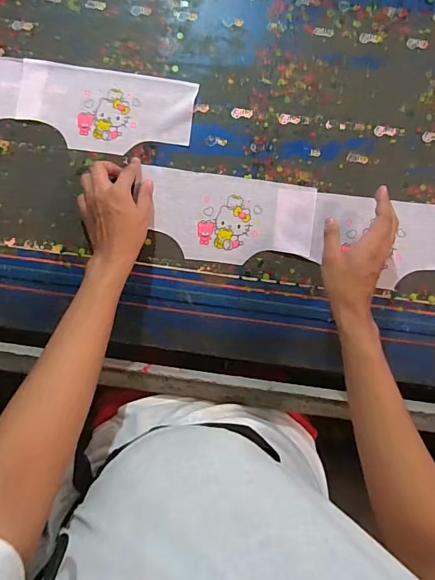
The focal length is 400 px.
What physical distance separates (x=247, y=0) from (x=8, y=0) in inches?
15.90

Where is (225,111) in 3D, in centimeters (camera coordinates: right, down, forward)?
(1.2, -28.9, 59.7)

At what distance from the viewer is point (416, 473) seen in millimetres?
452

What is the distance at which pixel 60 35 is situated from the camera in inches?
23.71

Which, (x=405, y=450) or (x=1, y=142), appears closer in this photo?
(x=405, y=450)

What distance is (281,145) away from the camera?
1.966 ft

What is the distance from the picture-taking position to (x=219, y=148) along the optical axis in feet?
1.974

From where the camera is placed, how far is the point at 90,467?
54.8cm

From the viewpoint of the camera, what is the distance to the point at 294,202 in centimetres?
59.9

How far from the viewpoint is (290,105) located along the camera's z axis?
0.591m

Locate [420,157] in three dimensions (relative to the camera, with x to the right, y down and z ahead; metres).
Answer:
(0.323, -0.212, 0.593)

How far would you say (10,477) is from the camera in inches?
15.88

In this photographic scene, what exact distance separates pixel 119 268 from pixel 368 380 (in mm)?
336

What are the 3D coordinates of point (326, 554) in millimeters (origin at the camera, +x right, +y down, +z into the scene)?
(78, 181, 314)

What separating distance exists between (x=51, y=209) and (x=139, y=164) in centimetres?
15.6

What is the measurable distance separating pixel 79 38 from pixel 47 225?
0.315 meters

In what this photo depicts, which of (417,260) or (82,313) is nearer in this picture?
(82,313)

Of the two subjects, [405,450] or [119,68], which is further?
[119,68]

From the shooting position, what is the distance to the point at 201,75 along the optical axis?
591 millimetres

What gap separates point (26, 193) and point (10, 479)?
404 millimetres

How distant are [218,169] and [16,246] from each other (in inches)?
13.18
